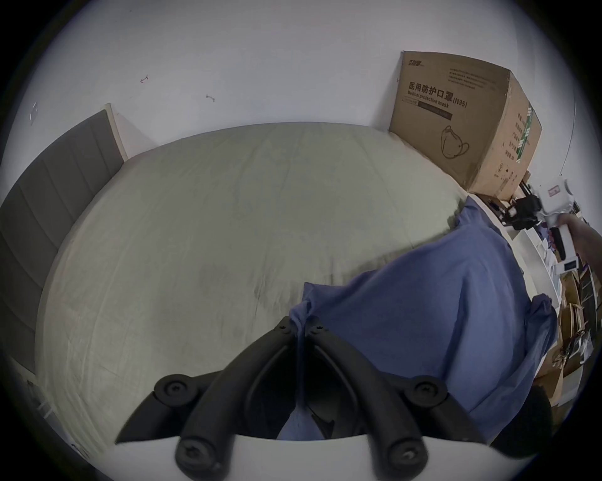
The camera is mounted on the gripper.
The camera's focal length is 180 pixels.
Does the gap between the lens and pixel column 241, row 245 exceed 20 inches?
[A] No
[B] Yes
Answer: [A] No
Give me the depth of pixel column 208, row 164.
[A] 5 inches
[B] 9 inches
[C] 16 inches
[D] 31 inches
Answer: [C] 16 inches
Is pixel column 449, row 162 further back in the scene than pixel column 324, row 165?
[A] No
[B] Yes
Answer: [B] Yes
